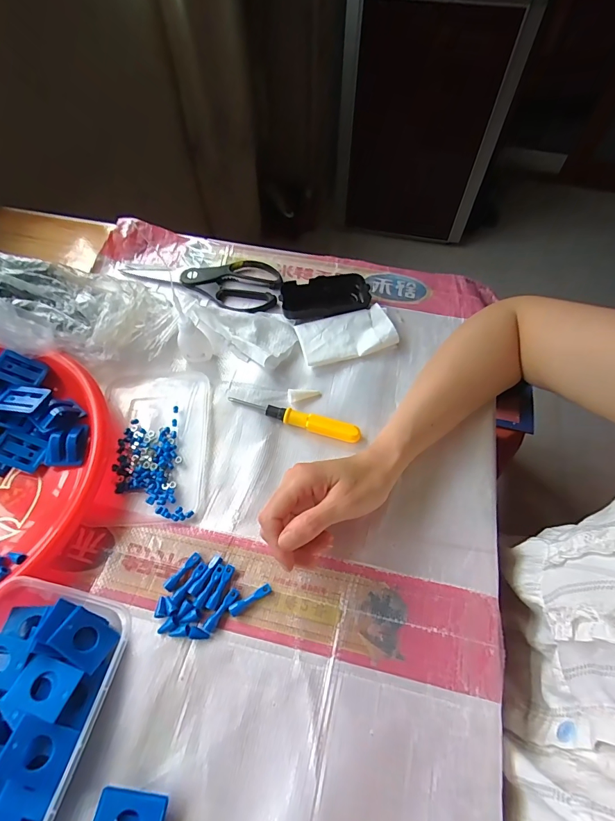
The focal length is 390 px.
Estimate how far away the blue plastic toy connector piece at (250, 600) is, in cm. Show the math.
Edges: (229, 614), (270, 586)
Actual span parallel to the image plane ≈ 4.2 cm
Span in pixels = √((270 − 229)² + (614 − 586)²) = 50 px
Distance = focal length × actual span / span in pixels = 390 × 4.2 / 50 = 32.8 cm
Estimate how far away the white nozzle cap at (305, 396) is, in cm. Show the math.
Edges: (287, 396), (321, 396)
Actual span parallel to the image plane ≈ 3.7 cm
Span in pixels = 321 − 287 = 34 px
Distance = focal length × actual span / span in pixels = 390 × 3.7 / 34 = 42.4 cm
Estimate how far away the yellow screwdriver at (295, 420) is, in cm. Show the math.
Edges: (228, 399), (361, 436)
Actual span parallel to the image plane ≈ 14.5 cm
Span in pixels = √((361 − 228)² + (436 − 399)²) = 138 px
Distance = focal length × actual span / span in pixels = 390 × 14.5 / 138 = 41.0 cm
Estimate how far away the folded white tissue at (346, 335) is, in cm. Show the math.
Edges: (301, 349), (393, 324)
Actual span parallel to the image plane ≈ 11.4 cm
Span in pixels = √((393 − 301)² + (349 − 324)²) = 95 px
Distance = focal length × actual span / span in pixels = 390 × 11.4 / 95 = 46.8 cm
